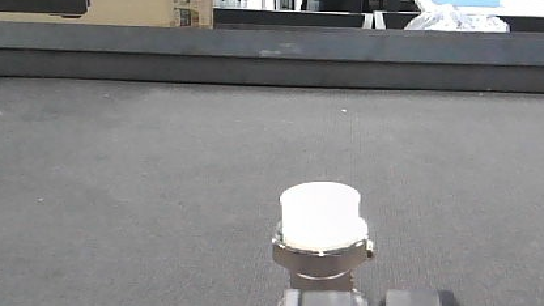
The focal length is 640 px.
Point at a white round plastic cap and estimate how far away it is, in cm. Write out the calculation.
Position in the image: (321, 211)
Edge pixels: (281, 218), (359, 214)
Size in pixels = √((359 − 281)² + (218 − 214)²) = 78 px
Physical size ≈ 3.9 cm
Distance from the camera = focal length × physical size / size in pixels = 640 × 3.9 / 78 = 32.0 cm
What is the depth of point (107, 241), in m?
0.48
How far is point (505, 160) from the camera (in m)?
0.66
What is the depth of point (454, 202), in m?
0.56
